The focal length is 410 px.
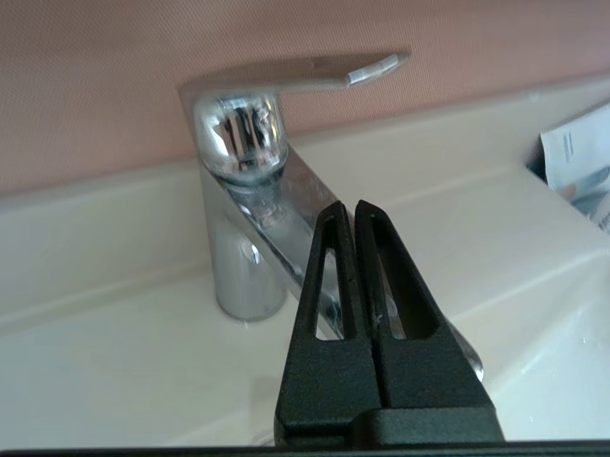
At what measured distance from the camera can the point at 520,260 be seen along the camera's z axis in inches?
12.78

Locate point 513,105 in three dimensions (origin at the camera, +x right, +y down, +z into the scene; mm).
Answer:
(178, -106, 347)

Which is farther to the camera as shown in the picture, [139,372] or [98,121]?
[139,372]

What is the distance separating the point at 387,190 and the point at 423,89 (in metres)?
0.084

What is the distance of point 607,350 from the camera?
1.086ft

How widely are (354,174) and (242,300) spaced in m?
0.131

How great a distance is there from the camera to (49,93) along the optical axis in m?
0.206

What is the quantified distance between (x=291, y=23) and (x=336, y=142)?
0.286 ft

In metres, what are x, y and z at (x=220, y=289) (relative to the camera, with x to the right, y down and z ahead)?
(-0.055, 0.040, 0.270)

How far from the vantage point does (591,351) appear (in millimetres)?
338

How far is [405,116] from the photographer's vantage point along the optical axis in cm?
31.8

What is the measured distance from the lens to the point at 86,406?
24.0 cm

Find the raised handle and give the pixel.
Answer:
(294, 69)

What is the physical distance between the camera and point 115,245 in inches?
10.57

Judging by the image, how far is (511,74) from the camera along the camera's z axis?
0.343 m

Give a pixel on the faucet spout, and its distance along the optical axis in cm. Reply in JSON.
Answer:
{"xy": [262, 190], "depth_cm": 19.0}

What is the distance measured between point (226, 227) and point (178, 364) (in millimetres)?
102

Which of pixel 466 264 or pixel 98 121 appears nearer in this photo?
pixel 98 121

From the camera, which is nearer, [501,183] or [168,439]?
[168,439]
